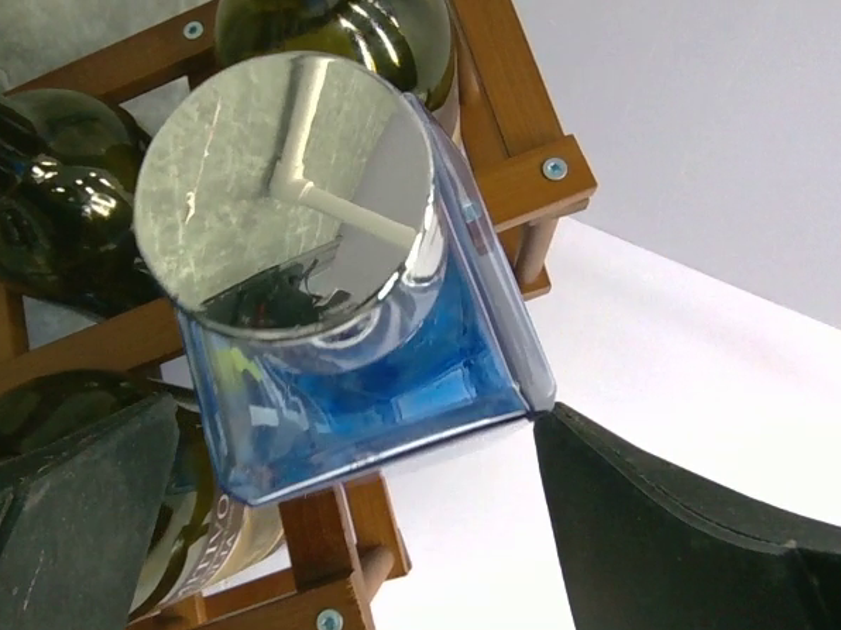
Operator: Drag the wine rack at (267,620) horizontally toward the nearest side edge of the frame. Which of its sides is at the front, left or right?
Robot: left
Operator: In standard image coordinates, is the x value of the wine rack at (267,620) less than half the image width?
Robot: yes
